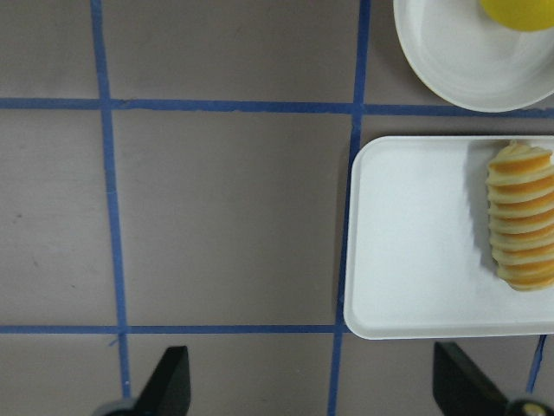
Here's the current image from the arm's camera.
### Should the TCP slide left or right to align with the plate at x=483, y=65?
Right.

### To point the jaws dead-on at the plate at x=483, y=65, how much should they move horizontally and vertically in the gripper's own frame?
Right by 18.0 centimeters, up by 16.7 centimeters.

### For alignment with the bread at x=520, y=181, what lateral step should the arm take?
Right by 21.1 centimeters.

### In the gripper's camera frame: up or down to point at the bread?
Up.

